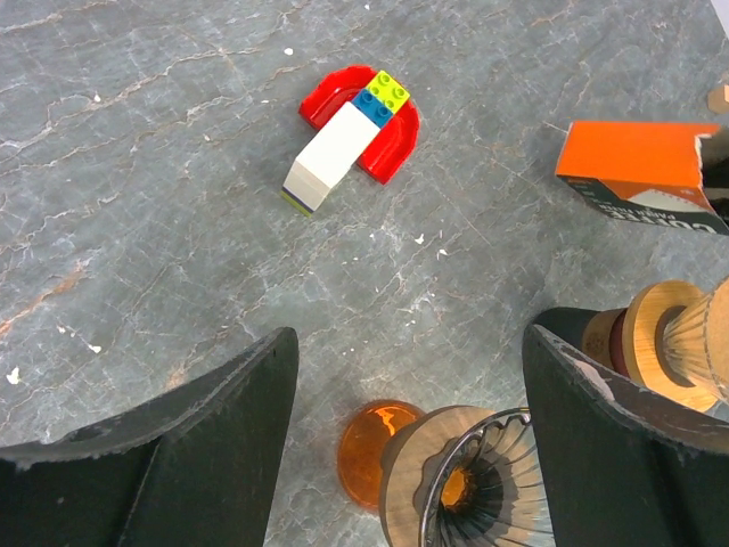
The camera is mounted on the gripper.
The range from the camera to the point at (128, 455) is 0.065 m.
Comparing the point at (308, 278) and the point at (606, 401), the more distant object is the point at (308, 278).
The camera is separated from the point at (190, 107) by 0.410 m.
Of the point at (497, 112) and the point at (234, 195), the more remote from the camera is the point at (497, 112).
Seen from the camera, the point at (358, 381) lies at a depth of 0.412 m.
